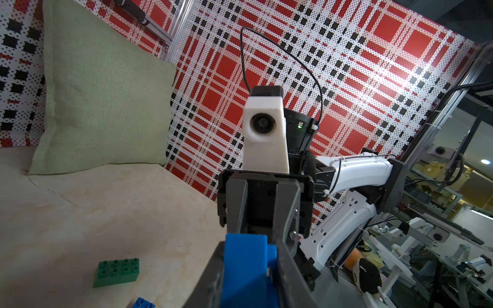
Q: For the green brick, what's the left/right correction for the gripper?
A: left: 9.3 inches
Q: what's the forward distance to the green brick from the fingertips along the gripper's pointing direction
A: around 4.8 inches
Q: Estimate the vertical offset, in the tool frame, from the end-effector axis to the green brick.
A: down: 9.0 inches
